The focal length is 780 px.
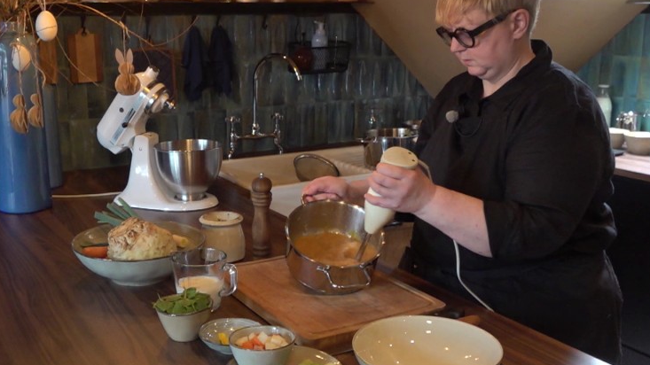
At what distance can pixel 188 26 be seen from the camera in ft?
9.69

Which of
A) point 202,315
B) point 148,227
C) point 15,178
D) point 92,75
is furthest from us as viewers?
point 92,75

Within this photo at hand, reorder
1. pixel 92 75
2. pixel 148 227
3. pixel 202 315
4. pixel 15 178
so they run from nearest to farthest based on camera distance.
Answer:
pixel 202 315 → pixel 148 227 → pixel 15 178 → pixel 92 75

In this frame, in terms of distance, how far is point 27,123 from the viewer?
2209 mm

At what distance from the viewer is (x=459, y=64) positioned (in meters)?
3.24

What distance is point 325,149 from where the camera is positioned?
3270mm

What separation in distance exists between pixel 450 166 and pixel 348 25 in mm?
1686

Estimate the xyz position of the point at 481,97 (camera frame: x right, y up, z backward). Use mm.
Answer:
(365, 199, -1819)

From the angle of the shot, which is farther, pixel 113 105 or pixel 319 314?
pixel 113 105

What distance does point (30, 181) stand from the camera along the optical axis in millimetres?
2247

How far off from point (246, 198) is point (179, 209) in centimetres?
26

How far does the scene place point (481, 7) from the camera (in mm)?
1607

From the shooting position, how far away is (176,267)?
1522 mm

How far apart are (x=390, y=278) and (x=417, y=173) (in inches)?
11.2

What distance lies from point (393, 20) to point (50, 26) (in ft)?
5.32

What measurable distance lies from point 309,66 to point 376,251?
172 centimetres

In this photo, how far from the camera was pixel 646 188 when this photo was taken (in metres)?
2.91

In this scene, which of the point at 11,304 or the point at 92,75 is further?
the point at 92,75

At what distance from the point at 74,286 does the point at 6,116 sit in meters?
0.75

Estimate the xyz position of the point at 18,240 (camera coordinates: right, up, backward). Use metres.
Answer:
(-0.80, -0.15, -2.00)

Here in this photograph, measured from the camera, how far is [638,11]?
3.46 metres

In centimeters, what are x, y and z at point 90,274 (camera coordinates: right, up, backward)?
(-54, -21, -176)

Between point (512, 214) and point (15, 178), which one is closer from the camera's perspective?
point (512, 214)
